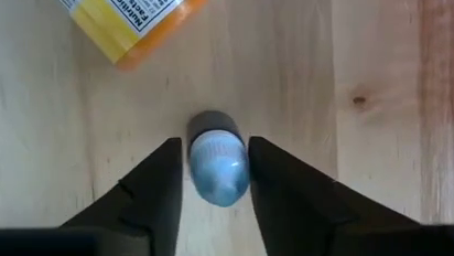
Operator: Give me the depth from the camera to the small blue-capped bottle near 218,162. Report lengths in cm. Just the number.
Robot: 9.7
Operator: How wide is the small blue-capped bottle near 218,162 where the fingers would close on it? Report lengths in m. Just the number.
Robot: 0.016
